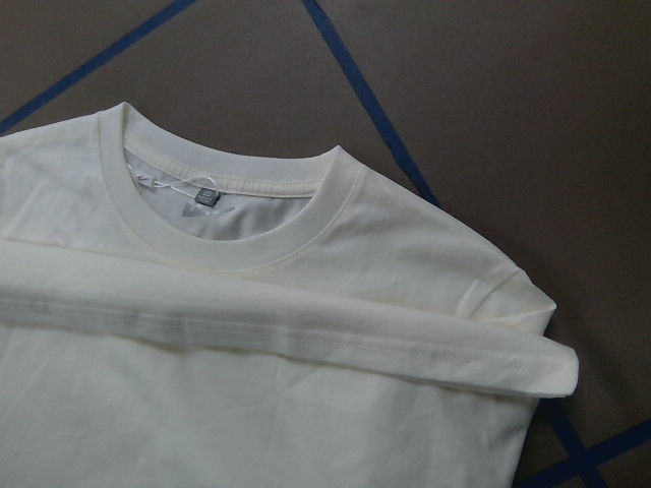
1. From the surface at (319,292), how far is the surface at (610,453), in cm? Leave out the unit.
18.9
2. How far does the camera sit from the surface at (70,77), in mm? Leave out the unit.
358
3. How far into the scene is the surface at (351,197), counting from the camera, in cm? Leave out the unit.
29.5
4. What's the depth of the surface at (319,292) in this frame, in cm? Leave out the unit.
29.1
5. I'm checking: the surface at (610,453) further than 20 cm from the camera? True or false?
true
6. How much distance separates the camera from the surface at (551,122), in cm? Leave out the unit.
29.0
